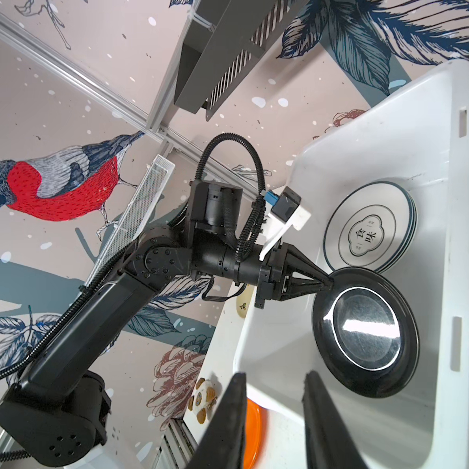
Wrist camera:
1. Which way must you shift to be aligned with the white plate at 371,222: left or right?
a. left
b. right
b
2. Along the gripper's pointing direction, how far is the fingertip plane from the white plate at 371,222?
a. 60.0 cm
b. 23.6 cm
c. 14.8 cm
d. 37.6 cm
d
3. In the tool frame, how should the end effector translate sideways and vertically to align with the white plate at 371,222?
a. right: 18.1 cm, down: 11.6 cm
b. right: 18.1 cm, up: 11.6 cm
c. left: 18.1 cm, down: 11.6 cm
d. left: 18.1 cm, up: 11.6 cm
a
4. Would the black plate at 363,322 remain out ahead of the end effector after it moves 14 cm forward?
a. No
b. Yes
b
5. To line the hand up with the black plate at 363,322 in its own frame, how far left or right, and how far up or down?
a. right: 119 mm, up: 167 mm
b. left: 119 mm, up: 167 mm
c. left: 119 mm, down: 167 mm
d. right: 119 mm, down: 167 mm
d
